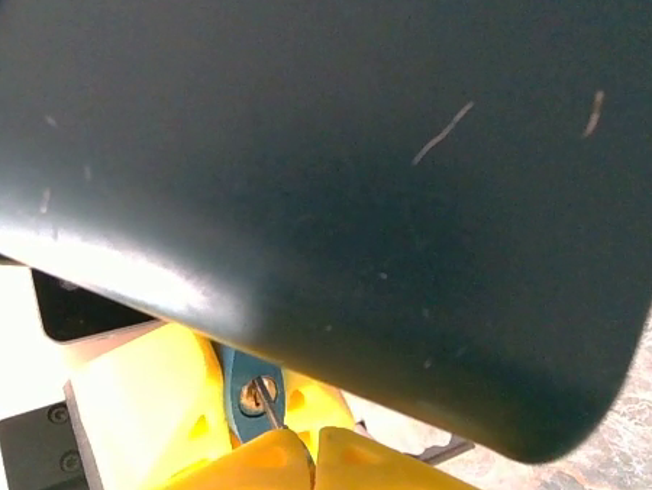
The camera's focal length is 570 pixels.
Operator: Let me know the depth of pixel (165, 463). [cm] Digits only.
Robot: 10.6
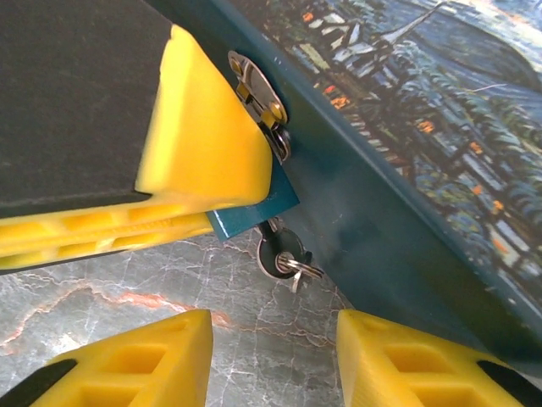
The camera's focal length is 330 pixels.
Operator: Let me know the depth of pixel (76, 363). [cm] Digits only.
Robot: 6.4
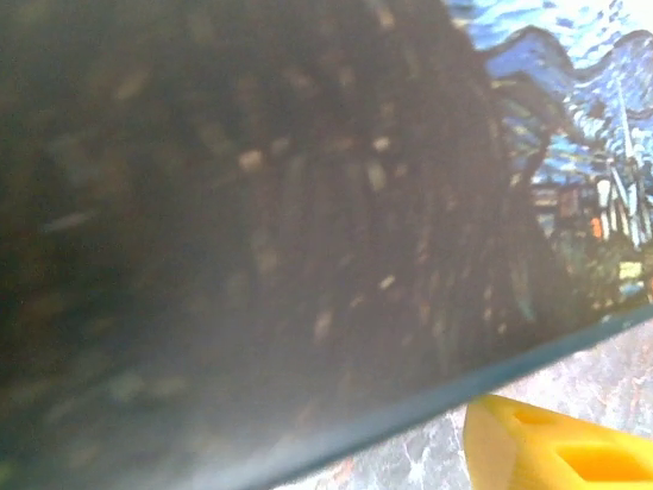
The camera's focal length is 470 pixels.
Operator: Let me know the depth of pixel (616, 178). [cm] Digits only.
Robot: 6.5
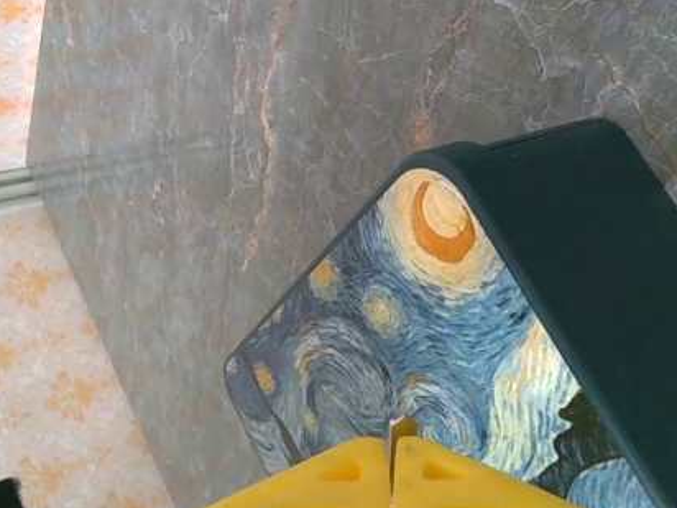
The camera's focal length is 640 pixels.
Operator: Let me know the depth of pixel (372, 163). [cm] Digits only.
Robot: 27.9
